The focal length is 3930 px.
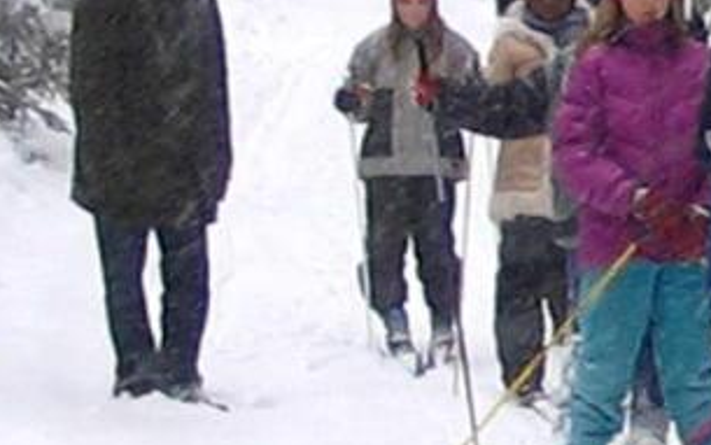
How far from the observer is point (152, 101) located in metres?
17.4

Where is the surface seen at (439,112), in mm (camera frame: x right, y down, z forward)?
(344, -449, 16115)

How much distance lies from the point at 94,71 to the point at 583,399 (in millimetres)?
4682

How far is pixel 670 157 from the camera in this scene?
1260 cm

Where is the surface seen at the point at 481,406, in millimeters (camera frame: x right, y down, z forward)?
(549, 803, 17157)

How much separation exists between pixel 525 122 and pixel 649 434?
1387 mm

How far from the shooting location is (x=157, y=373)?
57.0 ft

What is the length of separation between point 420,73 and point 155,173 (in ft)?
6.11

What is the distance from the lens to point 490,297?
964 inches

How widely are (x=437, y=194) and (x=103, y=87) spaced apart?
8.41ft

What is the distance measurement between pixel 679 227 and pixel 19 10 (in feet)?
54.3

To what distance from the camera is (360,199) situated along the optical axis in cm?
2452

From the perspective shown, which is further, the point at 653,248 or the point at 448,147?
the point at 448,147

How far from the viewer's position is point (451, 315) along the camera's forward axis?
19373 mm

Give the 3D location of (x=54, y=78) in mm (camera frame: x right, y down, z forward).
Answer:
(-2338, -1124, 30506)

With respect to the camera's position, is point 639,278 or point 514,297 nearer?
point 639,278

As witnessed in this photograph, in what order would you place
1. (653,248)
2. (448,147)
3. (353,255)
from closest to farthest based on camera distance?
(653,248), (448,147), (353,255)

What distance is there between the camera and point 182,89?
57.0 ft

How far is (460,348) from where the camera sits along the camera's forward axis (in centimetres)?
1686

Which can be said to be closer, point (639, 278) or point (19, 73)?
point (639, 278)

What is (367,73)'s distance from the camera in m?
19.5

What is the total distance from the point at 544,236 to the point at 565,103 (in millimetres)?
4663

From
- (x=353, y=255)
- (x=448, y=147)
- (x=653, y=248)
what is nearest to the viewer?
(x=653, y=248)
